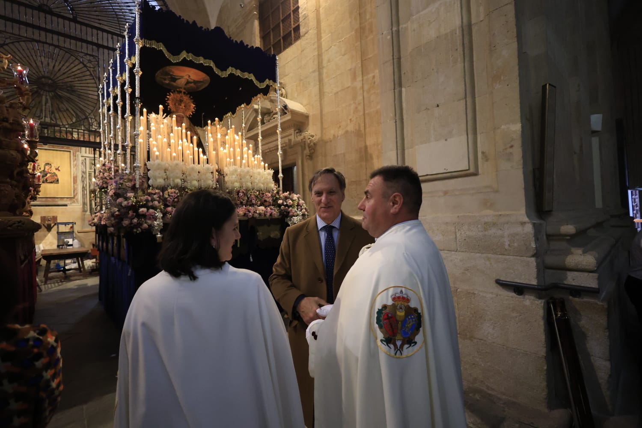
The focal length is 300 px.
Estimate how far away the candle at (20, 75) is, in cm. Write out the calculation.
Endpoints: (21, 66), (21, 83)
Physical size ≈ 24.5 cm
Size in pixels = 83 - 66 = 17 px
Distance from the camera = focal length · physical size / size in pixels = 300 · 24.5 / 17 = 432.4 cm
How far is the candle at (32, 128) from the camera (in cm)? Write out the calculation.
Endpoints: (31, 118), (33, 139)
Physical size ≈ 34.9 cm
Size in pixels = √((33 - 31)² + (139 - 118)²) = 21 px
Distance from the camera = focal length · physical size / size in pixels = 300 · 34.9 / 21 = 498.6 cm
